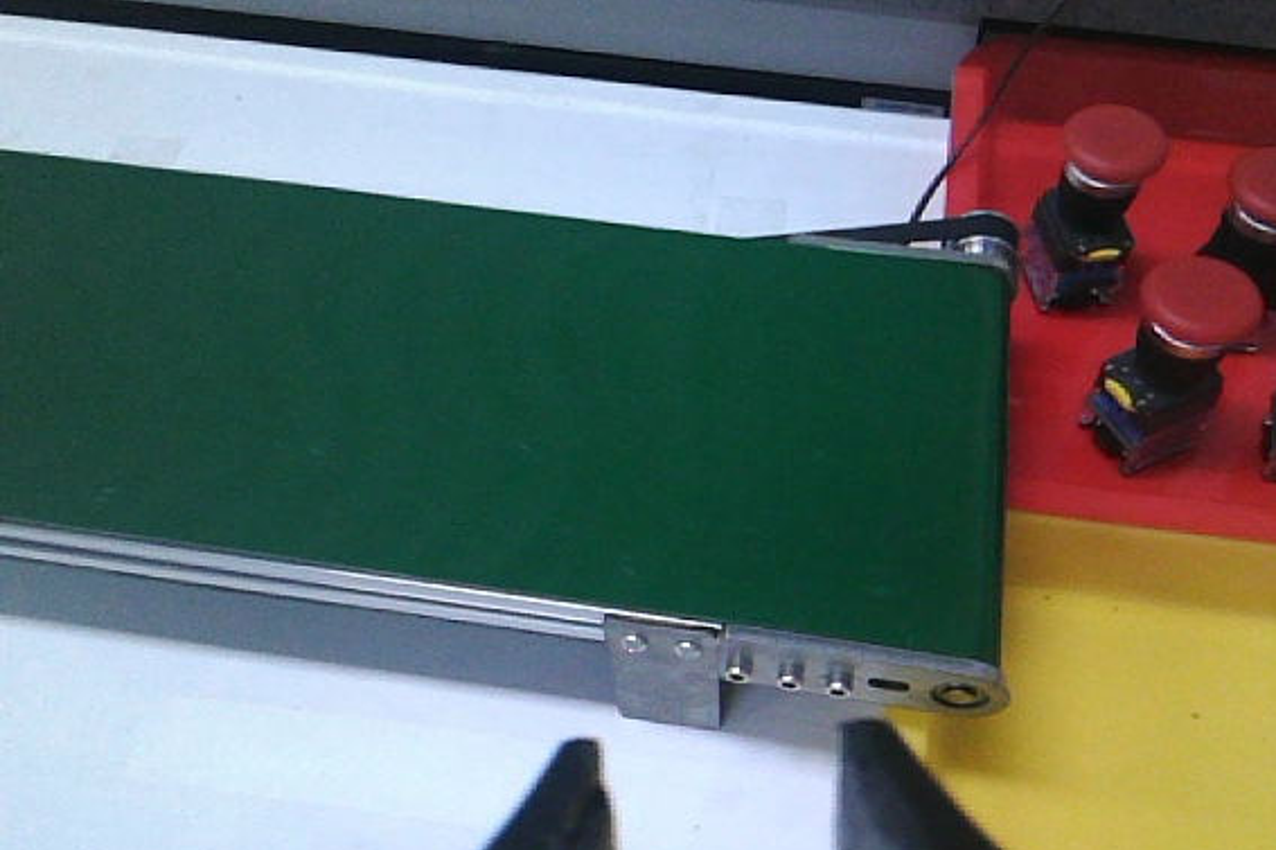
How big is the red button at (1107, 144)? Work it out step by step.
Real size ≈ 3.6 cm
Opposite edges: (1065, 144), (1166, 144)
Size in pixels = 1166 − 1065 = 101 px
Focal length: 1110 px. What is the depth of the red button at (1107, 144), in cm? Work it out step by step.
Depth = focal length × real size ÷ size in pixels = 1110 × 3.6 ÷ 101 = 39.6 cm
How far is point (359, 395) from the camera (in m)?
0.353
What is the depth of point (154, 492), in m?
0.332
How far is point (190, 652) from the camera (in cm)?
38.2
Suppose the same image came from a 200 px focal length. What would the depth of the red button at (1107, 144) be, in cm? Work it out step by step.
Depth = focal length × real size ÷ size in pixels = 200 × 3.6 ÷ 101 = 7.1 cm
